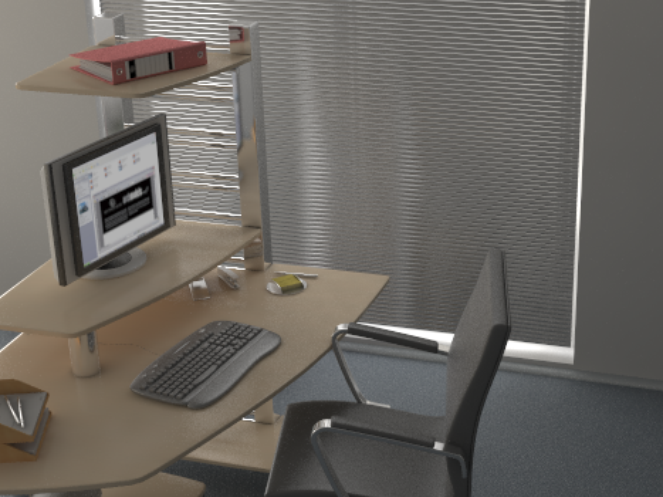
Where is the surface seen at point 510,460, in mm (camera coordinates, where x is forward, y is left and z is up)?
(4443, -635, -752)

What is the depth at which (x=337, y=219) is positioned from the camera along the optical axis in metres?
5.14

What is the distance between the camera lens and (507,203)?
4.86 meters

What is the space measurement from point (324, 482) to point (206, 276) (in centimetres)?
105

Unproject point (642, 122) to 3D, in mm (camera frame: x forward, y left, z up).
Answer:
(4487, -1124, 455)

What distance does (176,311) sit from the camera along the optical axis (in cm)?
398

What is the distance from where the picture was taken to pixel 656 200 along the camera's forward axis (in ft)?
15.0

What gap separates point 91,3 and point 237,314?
1.79 meters

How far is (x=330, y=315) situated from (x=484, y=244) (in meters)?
1.23

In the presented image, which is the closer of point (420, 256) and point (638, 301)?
point (638, 301)

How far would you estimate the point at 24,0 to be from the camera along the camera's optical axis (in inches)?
202

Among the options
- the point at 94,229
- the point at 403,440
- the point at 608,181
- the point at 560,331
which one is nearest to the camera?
the point at 403,440

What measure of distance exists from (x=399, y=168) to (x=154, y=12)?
116 centimetres

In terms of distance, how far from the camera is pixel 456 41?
467 centimetres

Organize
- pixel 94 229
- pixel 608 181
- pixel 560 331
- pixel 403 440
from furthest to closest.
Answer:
pixel 560 331
pixel 608 181
pixel 94 229
pixel 403 440

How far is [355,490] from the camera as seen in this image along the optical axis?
3385mm

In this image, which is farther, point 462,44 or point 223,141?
point 223,141

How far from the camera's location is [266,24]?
4.90 metres

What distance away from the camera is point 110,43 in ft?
13.4

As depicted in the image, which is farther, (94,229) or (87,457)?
(94,229)

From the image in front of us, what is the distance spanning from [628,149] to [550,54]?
45 cm

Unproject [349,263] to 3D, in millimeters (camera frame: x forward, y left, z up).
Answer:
(5190, -78, -61)

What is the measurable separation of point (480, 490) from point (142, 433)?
4.69 feet
